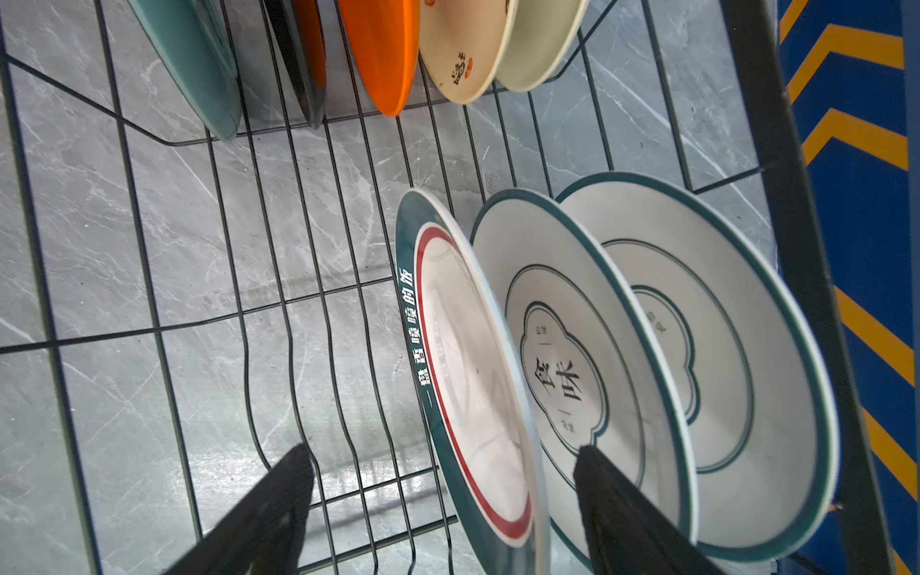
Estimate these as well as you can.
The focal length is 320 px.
Q1. What's the move from fingertips to the dish rack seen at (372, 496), per gripper axis?
[1] left 2.2 inches; up 6.5 inches; forward 3.6 inches
[2] right 2.2 inches; down 6.5 inches; forward 3.6 inches
[3] right 2.2 inches; up 6.5 inches; forward 3.6 inches
[4] left 2.2 inches; down 6.5 inches; forward 3.6 inches
A1. [4] left 2.2 inches; down 6.5 inches; forward 3.6 inches

Q2. In 3D, how far are the fingertips from the orange plate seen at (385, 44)?
[1] 7.9 inches
[2] 14.0 inches
A2. [1] 7.9 inches

